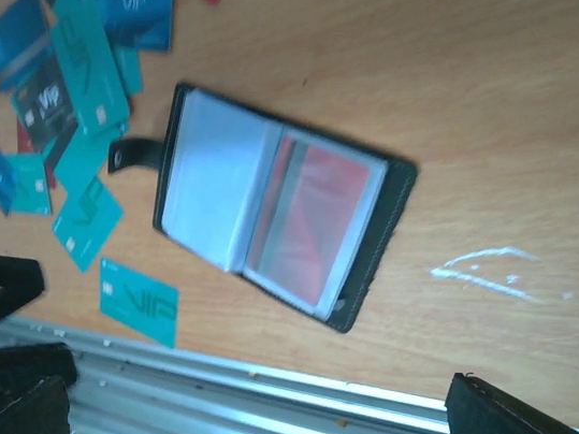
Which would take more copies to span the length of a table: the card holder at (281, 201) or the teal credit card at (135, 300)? the teal credit card
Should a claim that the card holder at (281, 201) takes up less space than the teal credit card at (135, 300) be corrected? yes
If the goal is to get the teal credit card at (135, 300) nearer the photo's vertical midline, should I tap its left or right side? left
